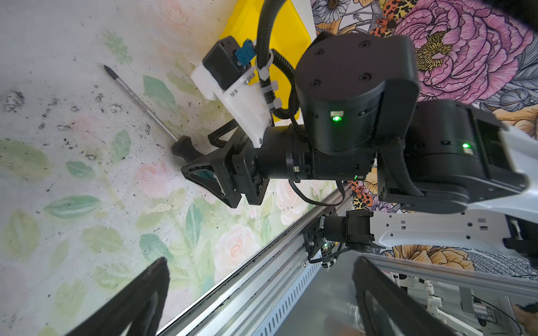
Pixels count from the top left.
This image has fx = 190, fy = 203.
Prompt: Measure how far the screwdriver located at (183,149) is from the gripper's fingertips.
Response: Approximately 20.1 cm

